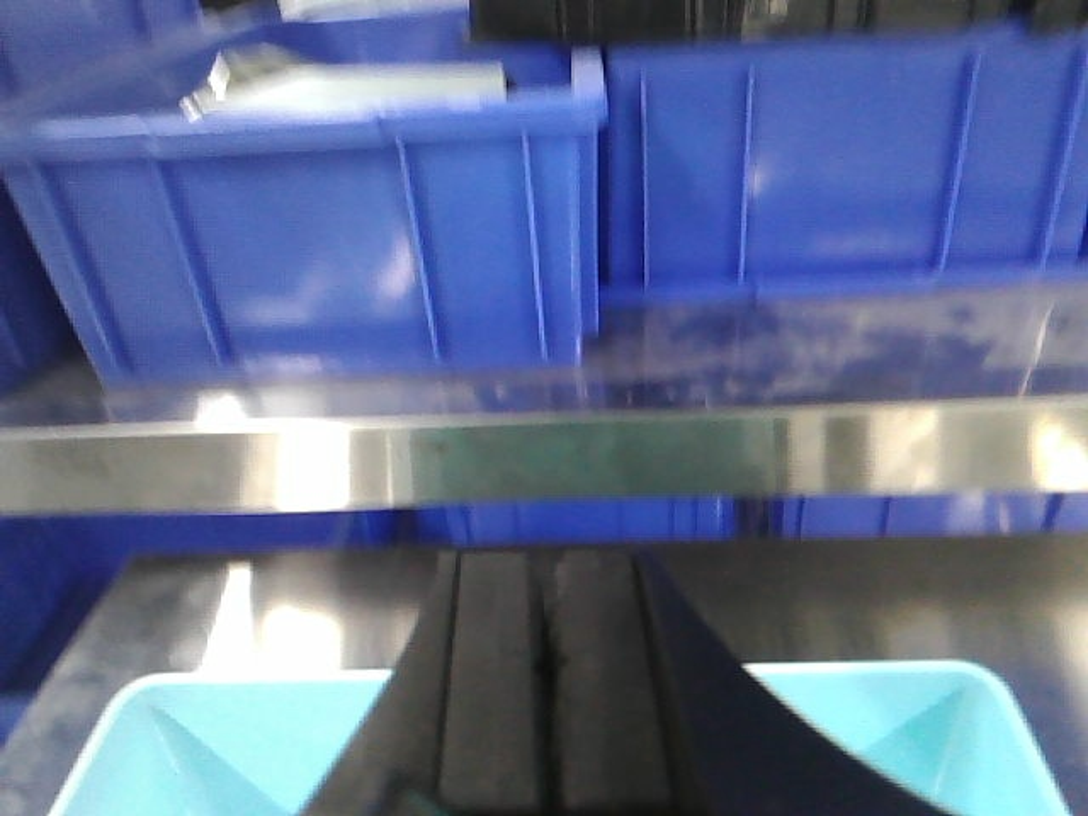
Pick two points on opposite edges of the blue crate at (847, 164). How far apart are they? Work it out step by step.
Actual span ~ 16.4 cm
Edge pixels: (843, 36), (851, 289)
Span in pixels = sqrt((851 - 843)**2 + (289 - 36)**2) = 253 px
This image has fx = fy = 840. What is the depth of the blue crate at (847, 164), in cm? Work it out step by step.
Distance from the camera = focal length * actual span / span in pixels = 840 * 16.4 / 253 = 54.5 cm
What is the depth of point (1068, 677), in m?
0.415
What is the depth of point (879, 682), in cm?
30.5
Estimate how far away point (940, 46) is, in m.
0.519
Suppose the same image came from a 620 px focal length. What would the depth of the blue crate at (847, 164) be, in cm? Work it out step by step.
Distance from the camera = focal length * actual span / span in pixels = 620 * 16.4 / 253 = 40.2 cm
